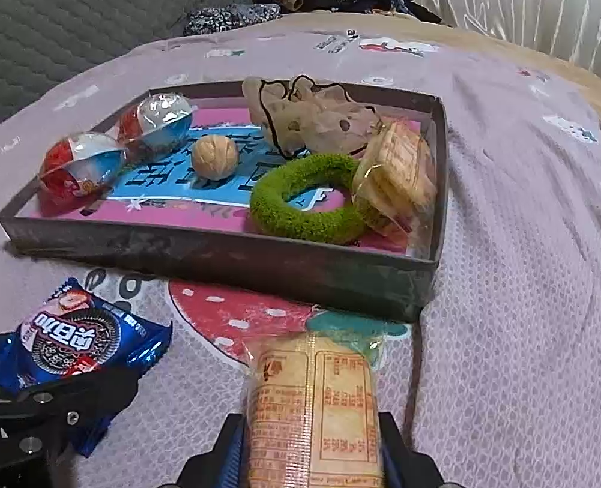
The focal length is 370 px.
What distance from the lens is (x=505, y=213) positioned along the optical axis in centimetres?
21.2

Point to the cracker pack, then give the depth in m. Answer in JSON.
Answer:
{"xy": [315, 450], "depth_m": 0.084}

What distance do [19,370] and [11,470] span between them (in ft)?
0.282

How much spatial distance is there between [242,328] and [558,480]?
5.74 inches

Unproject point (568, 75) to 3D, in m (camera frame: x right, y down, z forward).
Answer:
(0.742, -0.546, 0.776)

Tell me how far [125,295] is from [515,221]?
23.5 cm

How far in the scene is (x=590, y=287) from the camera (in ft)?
0.528

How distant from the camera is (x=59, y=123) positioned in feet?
1.426

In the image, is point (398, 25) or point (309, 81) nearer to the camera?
point (309, 81)

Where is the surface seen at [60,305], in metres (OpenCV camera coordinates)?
(-0.112, 0.022, 0.144)

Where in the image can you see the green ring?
(303, 204)

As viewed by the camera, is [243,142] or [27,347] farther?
[243,142]

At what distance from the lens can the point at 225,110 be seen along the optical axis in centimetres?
36.3

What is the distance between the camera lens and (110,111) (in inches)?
16.66

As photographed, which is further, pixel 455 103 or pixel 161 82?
pixel 161 82

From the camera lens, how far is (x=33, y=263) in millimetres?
214

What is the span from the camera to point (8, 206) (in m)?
0.226

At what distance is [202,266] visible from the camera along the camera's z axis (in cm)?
18.0

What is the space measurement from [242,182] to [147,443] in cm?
17.8

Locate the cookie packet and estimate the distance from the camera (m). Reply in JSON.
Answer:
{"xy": [75, 336], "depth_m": 0.133}
